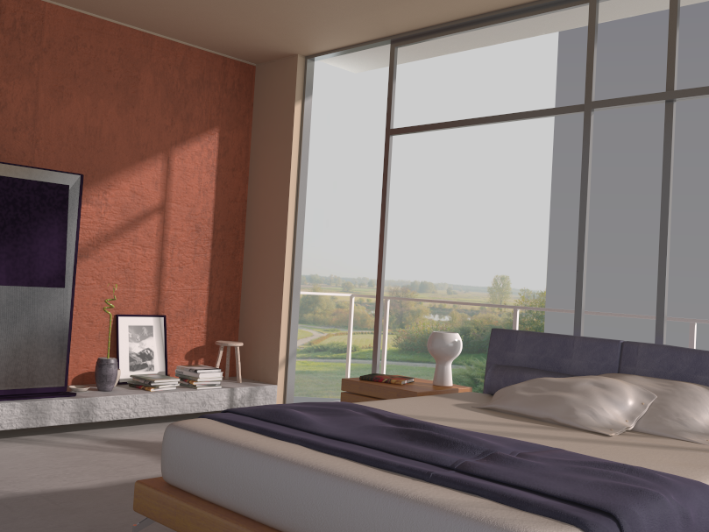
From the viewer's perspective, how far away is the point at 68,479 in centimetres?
429

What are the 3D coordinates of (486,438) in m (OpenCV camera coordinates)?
(0.53, 0.69, 3.14)

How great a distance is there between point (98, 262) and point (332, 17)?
8.60ft

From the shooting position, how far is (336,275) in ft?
78.0

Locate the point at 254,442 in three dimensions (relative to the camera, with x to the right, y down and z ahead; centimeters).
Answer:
(-37, 66, 291)

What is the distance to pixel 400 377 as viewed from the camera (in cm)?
510

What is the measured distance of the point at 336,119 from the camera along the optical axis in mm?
23868

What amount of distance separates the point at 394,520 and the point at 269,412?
1.13 metres

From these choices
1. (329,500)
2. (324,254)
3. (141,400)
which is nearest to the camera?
(329,500)

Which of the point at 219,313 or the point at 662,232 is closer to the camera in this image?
the point at 662,232

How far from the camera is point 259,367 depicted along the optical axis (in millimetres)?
6868

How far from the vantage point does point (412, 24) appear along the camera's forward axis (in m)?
5.84

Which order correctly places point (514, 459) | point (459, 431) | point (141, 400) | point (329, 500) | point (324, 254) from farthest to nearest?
point (324, 254) → point (141, 400) → point (459, 431) → point (514, 459) → point (329, 500)

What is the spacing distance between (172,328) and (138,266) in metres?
0.62

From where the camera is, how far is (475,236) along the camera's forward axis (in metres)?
24.3

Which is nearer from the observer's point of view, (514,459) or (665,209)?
(514,459)

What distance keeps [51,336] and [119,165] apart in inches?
61.5

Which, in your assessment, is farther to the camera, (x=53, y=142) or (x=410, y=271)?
(x=410, y=271)

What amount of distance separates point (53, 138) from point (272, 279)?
85.2 inches

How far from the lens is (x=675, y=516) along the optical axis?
94.4 inches

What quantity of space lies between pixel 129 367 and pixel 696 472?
450 centimetres

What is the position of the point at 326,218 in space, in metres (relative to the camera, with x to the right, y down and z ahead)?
(-0.86, -1.45, 23.78)

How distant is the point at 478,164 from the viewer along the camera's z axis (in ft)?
80.0
